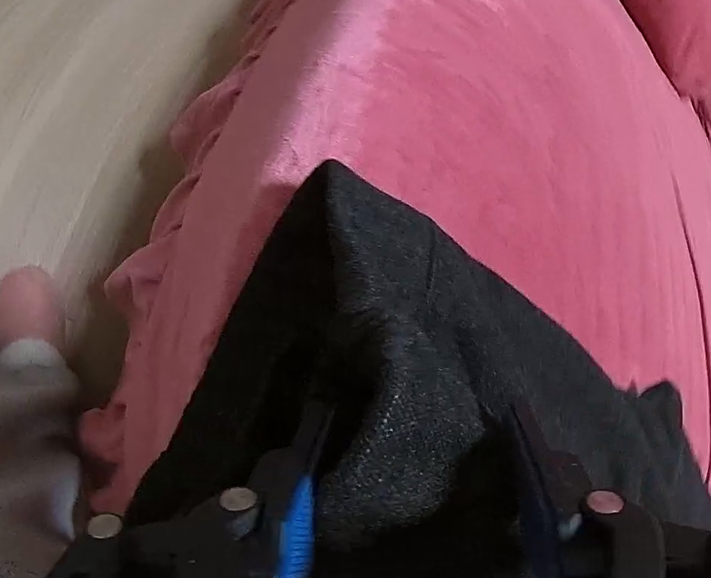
What is the distance between the camera and the spot at pixel (571, 285), in centimeters? Tell me briefly.
30.6cm or so.
What is the distance between the camera and the spot at pixel (653, 525), in centimeters? Tell me briefly.
5.9cm or so.
What is the distance between the camera and the spot at pixel (679, 94), in centimeters? Tell me briefly.
88.1cm or so.
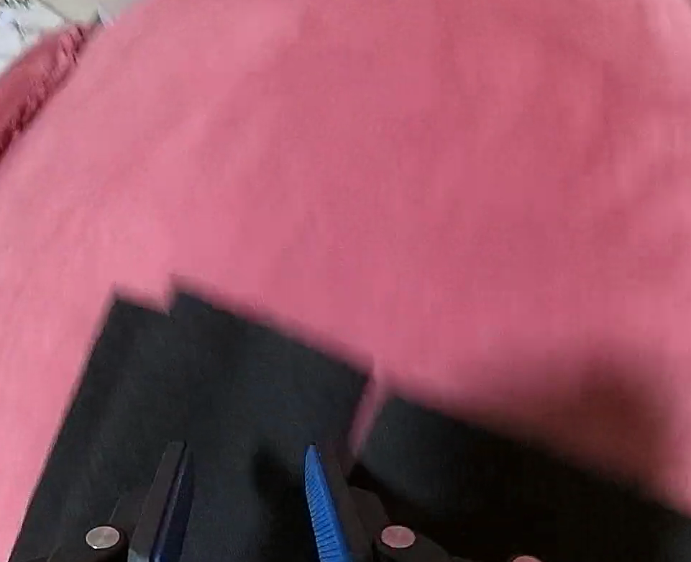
What is the distance between the camera and the spot at pixel (426, 317), in centimeters? Tell me briefly.
16.4cm or so.
What is the distance between the camera and the spot at pixel (213, 157), in centimeters? Tell me briefly.
27.1cm or so.
What is the distance between the camera and the spot at pixel (420, 209), in centimeters? Tell me briefly.
19.0cm or so.
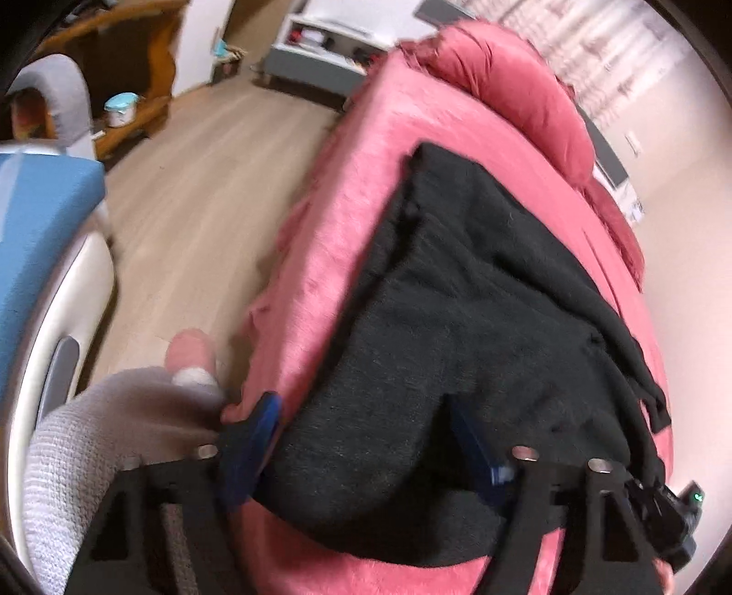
What is the distance between the camera and the spot at pixel (343, 208), in centimeters? Tell me briefly.
20.3cm or so.
What is the distance between the camera and the spot at pixel (311, 307), in centimeters? Tell me briefly.
15.6cm or so.
What is the distance between the camera and the spot at pixel (583, 328), in centimeters? Tell me briefly.
21.5cm or so.
